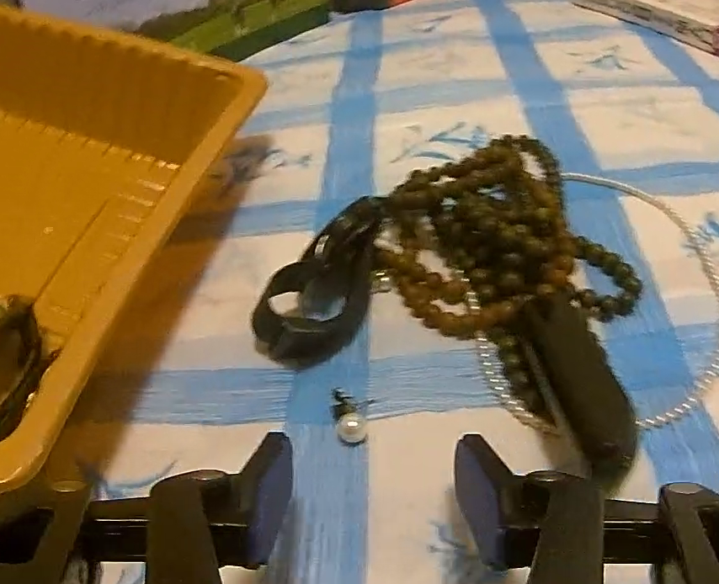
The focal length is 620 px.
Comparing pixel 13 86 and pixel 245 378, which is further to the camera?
pixel 13 86

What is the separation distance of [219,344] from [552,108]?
0.237m

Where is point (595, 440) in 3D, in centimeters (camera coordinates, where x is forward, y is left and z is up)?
(15.7, -6.3, -4.0)

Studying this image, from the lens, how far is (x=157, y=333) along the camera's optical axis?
0.832 feet

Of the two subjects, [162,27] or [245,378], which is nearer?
[245,378]

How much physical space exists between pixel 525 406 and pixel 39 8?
397 millimetres

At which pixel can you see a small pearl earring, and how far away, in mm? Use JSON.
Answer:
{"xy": [349, 422], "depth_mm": 200}

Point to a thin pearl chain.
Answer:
[714, 321]

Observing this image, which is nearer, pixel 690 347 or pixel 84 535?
pixel 84 535

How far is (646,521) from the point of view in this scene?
83mm

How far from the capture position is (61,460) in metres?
0.208

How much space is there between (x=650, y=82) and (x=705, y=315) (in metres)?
0.214

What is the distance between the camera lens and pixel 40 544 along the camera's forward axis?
0.069 m

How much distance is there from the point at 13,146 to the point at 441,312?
281 millimetres

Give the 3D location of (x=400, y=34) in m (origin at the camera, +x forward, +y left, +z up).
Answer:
(0.483, -0.033, 0.211)

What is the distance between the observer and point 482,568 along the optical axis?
15.7 centimetres

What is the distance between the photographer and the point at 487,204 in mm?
241

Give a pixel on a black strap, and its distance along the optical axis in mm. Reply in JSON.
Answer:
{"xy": [306, 296], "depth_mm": 232}

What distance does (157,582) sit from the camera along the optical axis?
6.5 centimetres

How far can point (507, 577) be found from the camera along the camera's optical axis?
0.154 meters
